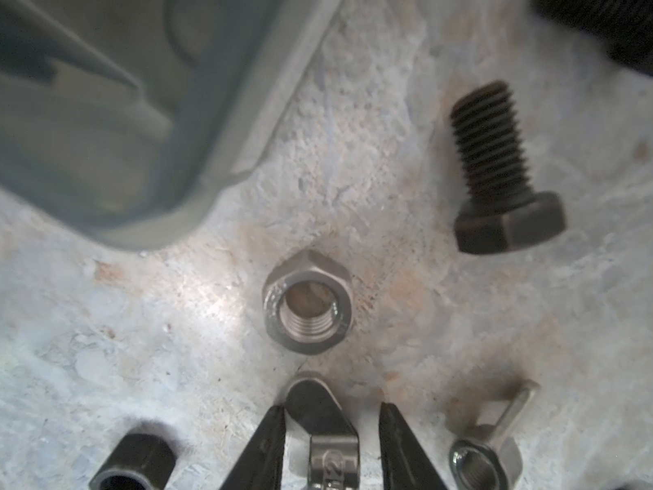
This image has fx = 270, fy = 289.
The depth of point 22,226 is 3.0 inches.
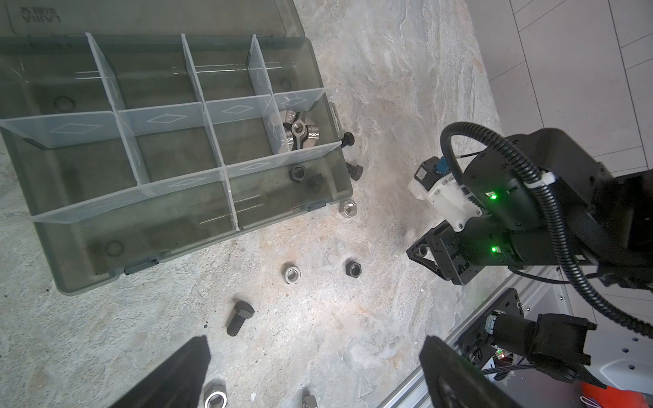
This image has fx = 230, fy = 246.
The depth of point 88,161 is 9.1 inches.
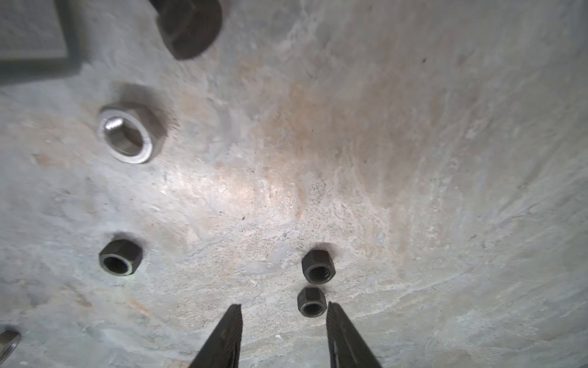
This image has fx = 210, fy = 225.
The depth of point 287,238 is 5.5 inches.
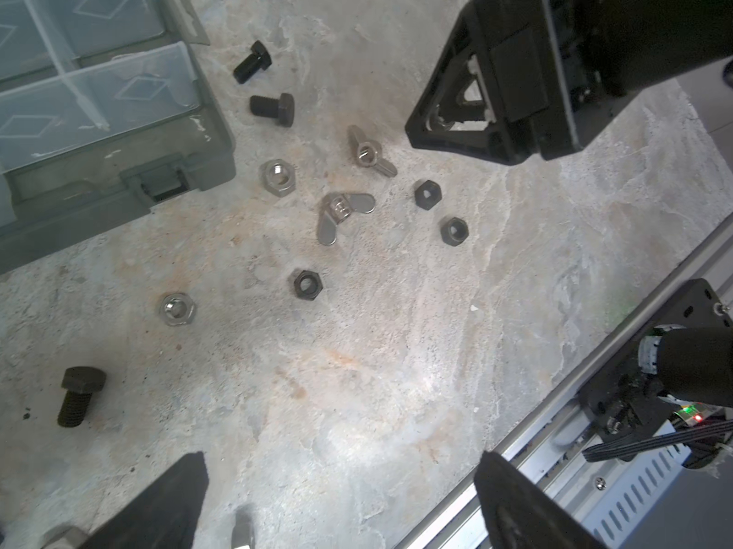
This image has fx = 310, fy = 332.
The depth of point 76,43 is 8.7 inches.
